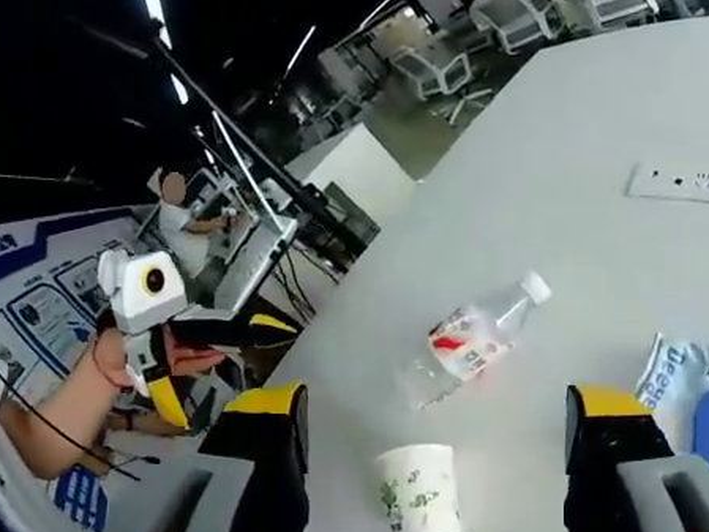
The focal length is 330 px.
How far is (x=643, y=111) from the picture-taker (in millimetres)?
297

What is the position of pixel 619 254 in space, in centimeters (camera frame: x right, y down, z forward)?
(24.3, -0.6, 23.9)

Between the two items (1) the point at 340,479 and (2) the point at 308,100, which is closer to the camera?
(1) the point at 340,479

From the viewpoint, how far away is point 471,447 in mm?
249

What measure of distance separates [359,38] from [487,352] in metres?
5.41

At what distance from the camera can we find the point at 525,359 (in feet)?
0.87

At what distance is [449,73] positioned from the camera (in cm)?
261.0

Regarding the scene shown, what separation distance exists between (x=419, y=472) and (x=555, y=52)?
3.205 feet

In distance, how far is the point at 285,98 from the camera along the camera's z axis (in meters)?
4.63

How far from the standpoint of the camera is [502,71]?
9.447 ft

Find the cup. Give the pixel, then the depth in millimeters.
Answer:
(419, 493), 203 millimeters

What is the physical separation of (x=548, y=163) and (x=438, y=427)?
0.38 metres

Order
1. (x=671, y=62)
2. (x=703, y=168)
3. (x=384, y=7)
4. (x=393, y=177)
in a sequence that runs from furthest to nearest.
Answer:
(x=384, y=7), (x=393, y=177), (x=671, y=62), (x=703, y=168)

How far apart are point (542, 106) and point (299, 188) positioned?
0.54 meters

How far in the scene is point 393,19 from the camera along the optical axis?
4.08 metres

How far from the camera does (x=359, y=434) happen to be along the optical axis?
1.189 feet

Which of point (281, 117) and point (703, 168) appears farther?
point (281, 117)

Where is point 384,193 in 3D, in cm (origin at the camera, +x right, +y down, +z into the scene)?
(18.9, -47.0, 212.2)
